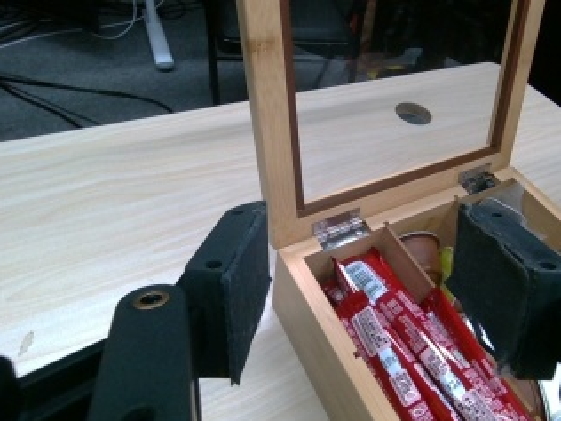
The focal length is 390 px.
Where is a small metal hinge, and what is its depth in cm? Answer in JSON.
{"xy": [341, 228], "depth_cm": 26.4}
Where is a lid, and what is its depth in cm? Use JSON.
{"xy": [334, 142], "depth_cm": 24.4}
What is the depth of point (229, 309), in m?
0.073
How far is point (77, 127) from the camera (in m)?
1.262
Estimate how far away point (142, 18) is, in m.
1.772
